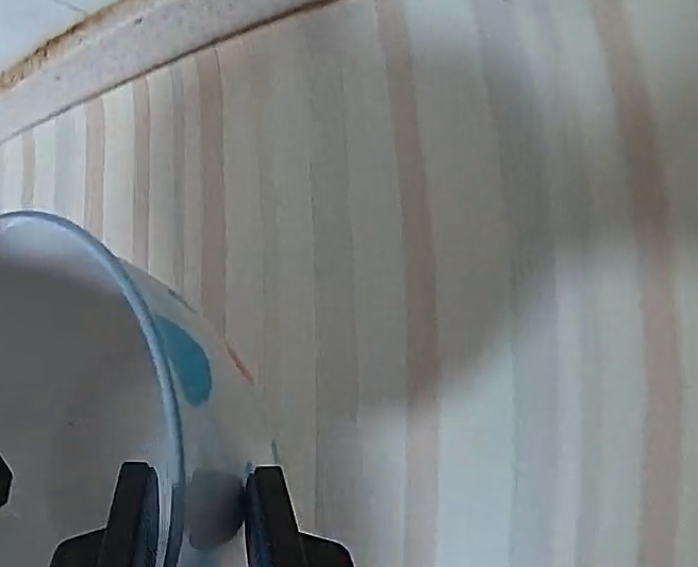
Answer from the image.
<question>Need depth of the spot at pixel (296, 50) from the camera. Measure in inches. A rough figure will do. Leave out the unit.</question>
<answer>10</answer>
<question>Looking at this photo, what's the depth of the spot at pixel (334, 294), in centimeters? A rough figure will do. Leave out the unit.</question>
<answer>24</answer>
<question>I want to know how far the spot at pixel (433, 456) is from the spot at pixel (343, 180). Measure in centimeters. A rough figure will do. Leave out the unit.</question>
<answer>11</answer>
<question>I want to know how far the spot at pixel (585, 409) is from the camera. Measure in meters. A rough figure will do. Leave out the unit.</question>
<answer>0.20</answer>
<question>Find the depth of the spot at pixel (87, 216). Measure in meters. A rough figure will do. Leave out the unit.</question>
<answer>0.32</answer>
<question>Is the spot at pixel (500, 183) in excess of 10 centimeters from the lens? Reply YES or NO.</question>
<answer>YES</answer>
